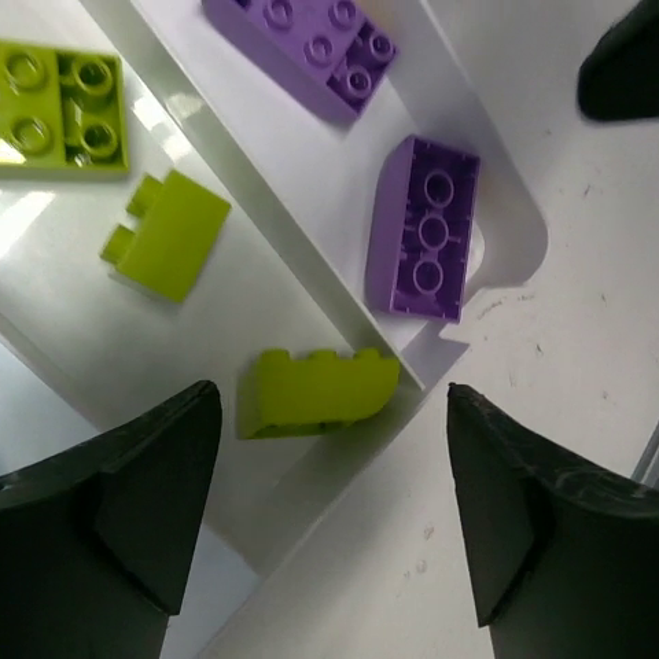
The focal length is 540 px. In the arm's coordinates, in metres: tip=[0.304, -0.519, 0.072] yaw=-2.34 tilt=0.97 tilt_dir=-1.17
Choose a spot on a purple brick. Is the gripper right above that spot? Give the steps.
Purple brick: at (426, 191)
Spot straight below the gripper: (305, 388)
Error right in the picture ≈ 0.051 m
Error up in the picture ≈ 0.068 m
Picture right, in the arm's axes = (cos(yaw), sin(yaw)) = (cos(-2.34), sin(-2.34)) = (-0.696, -0.718)
Picture up, in the arm's axes = (-sin(yaw), cos(yaw)) = (0.718, -0.696)
Move = error right * picture right + error up * picture up = 0.051 * (-0.696, -0.718) + 0.068 * (0.718, -0.696) = (0.013, -0.084) m
Goal = tip + move = (0.304, -0.519) + (0.013, -0.084) = (0.317, -0.603) m
Length of the move = sqrt(0.013^2 + (-0.084)^2) = 0.085 m
Lined up (within 0.02 m)? 0.085 >= 0.02, so no
